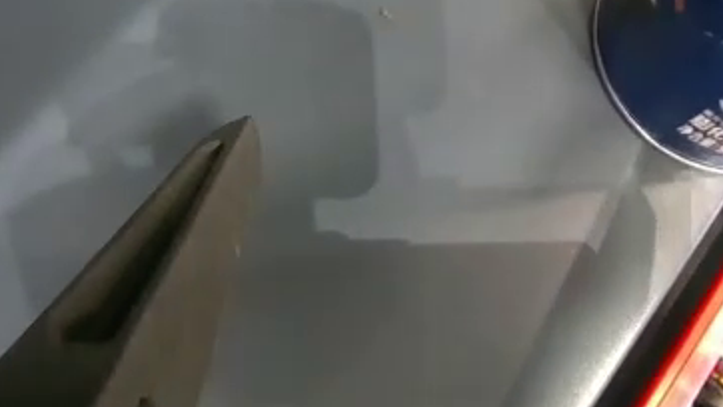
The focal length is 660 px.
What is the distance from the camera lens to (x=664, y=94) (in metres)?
0.127

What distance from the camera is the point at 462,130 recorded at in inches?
5.74

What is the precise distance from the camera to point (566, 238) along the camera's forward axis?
0.139 m

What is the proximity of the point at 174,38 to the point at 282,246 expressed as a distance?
54 mm

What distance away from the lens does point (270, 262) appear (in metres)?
0.143

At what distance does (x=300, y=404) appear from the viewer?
137mm

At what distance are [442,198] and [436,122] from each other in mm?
18

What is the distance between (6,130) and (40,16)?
2.7 centimetres

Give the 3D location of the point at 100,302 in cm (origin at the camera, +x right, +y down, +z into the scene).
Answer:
(-3.2, 1.2, 8.9)

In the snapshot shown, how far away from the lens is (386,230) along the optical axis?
0.142 metres

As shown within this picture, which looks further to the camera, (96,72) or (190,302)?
(96,72)

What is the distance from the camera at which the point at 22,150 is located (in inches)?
6.01

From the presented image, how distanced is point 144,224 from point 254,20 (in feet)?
0.238

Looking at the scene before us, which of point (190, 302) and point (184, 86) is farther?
point (184, 86)

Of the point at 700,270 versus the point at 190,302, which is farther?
the point at 700,270

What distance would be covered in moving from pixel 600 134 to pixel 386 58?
52mm

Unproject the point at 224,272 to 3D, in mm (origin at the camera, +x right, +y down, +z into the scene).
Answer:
(-21, 11, 111)

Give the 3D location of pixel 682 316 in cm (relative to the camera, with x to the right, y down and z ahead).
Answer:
(7.2, 2.6, 14.0)

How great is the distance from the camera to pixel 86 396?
0.247 feet

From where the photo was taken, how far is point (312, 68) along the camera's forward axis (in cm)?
15.1

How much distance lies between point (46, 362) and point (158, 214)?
0.027 m
